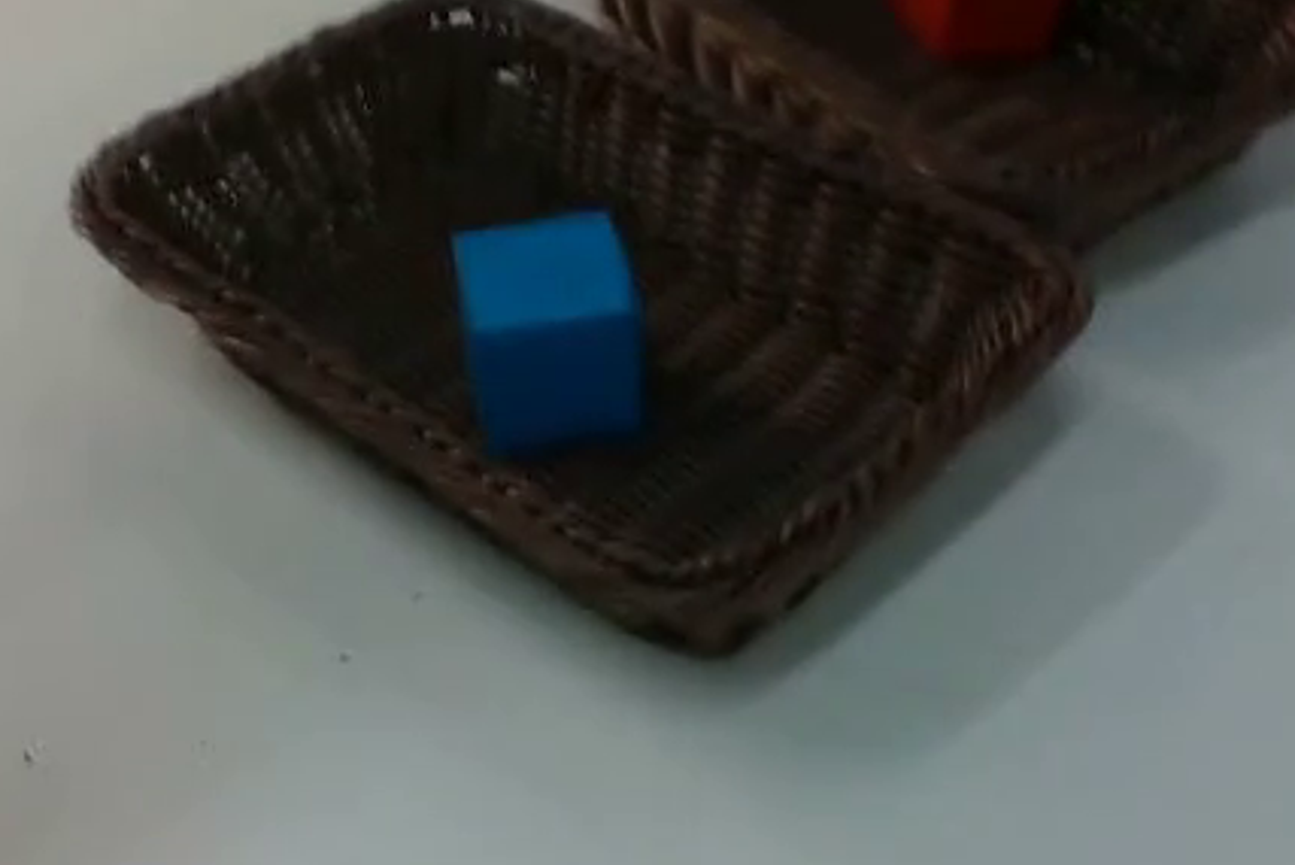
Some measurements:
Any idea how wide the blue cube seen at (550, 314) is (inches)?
approx. 2.1 inches
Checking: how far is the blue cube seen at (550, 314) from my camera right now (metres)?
approx. 0.542 metres
